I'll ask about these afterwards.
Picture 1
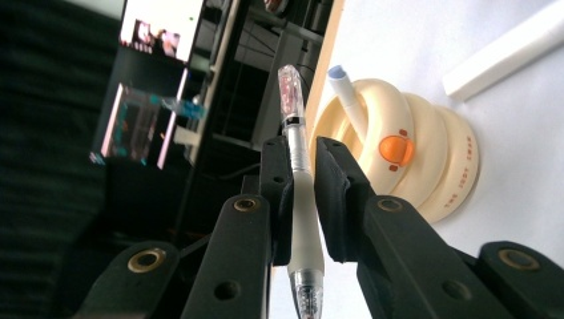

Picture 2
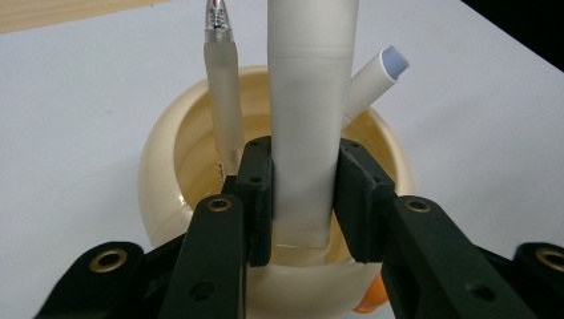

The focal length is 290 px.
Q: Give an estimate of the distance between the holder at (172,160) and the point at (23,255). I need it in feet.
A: 0.4 feet
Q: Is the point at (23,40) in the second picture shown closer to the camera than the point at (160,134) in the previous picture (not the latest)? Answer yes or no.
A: Yes
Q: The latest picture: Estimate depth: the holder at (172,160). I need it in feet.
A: 0.3 feet
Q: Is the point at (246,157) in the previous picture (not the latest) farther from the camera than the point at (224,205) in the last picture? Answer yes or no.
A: Yes
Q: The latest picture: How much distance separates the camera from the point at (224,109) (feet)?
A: 0.3 feet
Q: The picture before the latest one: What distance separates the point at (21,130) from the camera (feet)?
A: 5.6 feet
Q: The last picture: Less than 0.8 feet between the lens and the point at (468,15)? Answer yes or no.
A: No
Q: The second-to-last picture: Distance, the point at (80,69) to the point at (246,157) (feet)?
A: 3.8 feet
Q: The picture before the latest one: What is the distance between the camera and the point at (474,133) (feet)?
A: 0.7 feet
